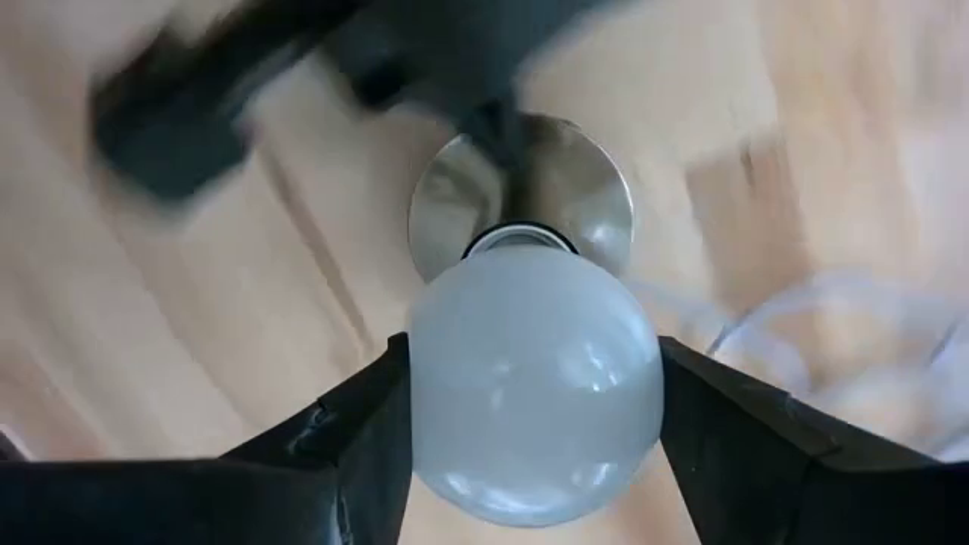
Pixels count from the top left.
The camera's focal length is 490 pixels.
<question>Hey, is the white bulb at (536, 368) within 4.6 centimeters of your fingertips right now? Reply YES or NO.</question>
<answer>YES</answer>
